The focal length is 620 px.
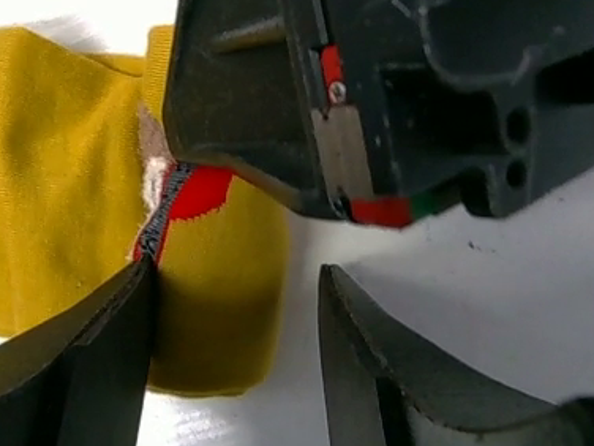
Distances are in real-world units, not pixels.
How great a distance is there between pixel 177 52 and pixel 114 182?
0.160 feet

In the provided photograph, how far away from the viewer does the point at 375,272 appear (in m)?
0.163

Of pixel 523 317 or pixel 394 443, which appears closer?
pixel 394 443

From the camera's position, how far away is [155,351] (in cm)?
15.1

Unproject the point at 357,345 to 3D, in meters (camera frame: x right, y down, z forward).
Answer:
(0.009, 0.018, 0.094)

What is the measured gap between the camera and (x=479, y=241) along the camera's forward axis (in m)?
0.160

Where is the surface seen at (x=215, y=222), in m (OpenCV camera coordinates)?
(-0.019, 0.000, 0.146)

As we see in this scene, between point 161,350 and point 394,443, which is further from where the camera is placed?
point 161,350

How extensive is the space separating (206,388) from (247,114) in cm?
7.7

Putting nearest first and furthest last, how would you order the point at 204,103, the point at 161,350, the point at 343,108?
the point at 343,108 < the point at 204,103 < the point at 161,350

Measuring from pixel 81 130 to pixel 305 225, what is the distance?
6.4 centimetres

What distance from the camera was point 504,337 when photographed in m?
0.160

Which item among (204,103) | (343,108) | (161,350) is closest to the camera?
(343,108)

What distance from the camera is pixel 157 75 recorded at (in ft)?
0.488

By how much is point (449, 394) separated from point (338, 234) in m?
0.089

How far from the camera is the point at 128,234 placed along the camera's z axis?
156 mm

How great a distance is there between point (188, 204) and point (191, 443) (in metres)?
0.068

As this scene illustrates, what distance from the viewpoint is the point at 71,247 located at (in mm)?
156

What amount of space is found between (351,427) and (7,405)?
50 mm

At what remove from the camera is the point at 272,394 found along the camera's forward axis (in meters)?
0.166

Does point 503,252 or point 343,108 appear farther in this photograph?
point 503,252

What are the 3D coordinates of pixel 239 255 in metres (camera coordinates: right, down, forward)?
(-0.014, 0.008, 0.149)

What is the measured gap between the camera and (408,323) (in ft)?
0.533
